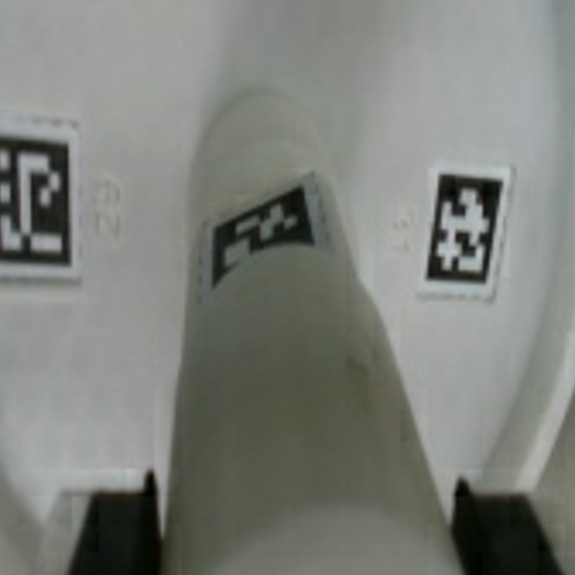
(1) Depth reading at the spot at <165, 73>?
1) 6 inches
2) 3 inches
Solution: 1
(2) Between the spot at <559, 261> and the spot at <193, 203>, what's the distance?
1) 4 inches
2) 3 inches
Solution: 1
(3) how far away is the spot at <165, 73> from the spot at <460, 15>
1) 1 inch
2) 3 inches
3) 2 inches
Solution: 2
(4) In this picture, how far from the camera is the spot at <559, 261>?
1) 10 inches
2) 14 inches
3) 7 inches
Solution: 3
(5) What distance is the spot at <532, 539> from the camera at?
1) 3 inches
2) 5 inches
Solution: 1
